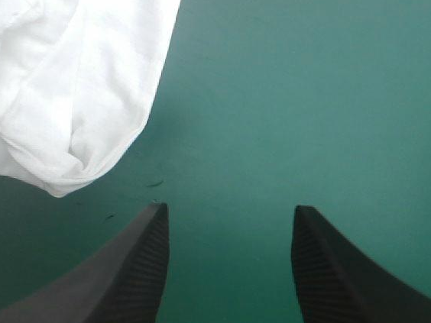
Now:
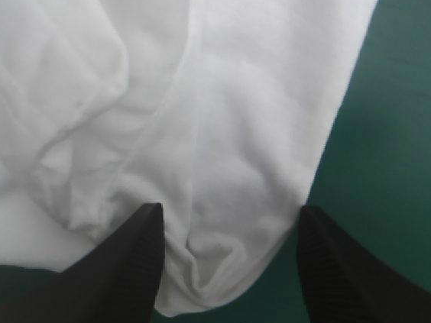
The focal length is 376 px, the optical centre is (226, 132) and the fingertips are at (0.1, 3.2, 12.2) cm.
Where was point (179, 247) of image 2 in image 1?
[64, 146]
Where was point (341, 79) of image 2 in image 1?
[166, 43]
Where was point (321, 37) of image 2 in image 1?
[154, 19]
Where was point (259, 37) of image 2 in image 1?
[122, 18]
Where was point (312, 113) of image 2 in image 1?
[150, 62]
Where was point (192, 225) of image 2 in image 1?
[74, 131]
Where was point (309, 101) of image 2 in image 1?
[148, 55]
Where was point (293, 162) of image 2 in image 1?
[140, 90]
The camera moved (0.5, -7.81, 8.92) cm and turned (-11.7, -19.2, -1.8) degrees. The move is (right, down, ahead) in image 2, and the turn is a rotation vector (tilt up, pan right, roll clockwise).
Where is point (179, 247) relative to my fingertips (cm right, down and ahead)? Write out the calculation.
Same point in image 1: (64, 146)
Lens distortion: small
With the camera's turn undone = (64, 146) rotated by (11.7, 19.2, 1.8) degrees = (199, 67)
Shift in y = 67 - 247 = -180 px
Pixels from centre = 67 - 132 = -65 px
Depth = (focal length · move down - pixels from centre · move ahead) / shift = (376 · (-7.81) - (-65) · 8.92) / (-180) = (-2936.56 - (-579.8)) / (-180) = -2356.76 / (-180) = 13.1 cm
Right of the camera = (x - centre x) · depth / focal length = (179 - 226) · 13.1 / 376 = -1.6 cm
Down from the camera = (y - centre y) · depth / focal length = (247 - 132) · 13.1 / 376 = 4.0 cm
From the fingertips = (right, down, depth) - fingertips = (-1.6, 4.0, 13.1) - (0.1, 3.2, 12.2) = (-1.7, 0.8, 0.9) cm
Is that point where the fingertips would close? maybe
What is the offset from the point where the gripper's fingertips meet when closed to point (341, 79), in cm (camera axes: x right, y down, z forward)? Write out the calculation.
Same point in image 1: (166, 43)
Lens distortion: small
With the camera's turn undone = (166, 43) rotated by (11.7, 19.2, 1.8) degrees = (298, -45)
Shift in y = -45 - 79 = -124 px
Pixels from centre = -45 - 132 = -177 px
Depth = (focal length · move down - pixels from centre · move ahead) / shift = (376 · (-7.81) - (-177) · 8.92) / (-124) = (-2936.56 - (-1578.84)) / (-124) = -1357.72 / (-124) = 10.9 cm
Right of the camera = (x - centre x) · depth / focal length = (341 - 226) · 10.9 / 376 = 3.3 cm
Down from the camera = (y - centre y) · depth / focal length = (79 - 132) · 10.9 / 376 = -1.5 cm
From the fingertips = (right, down, depth) - fingertips = (3.3, -1.5, 10.9) - (0.1, 3.2, 12.2) = (3.2, -4.7, -1.3) cm
Is that point where the fingertips would close? no
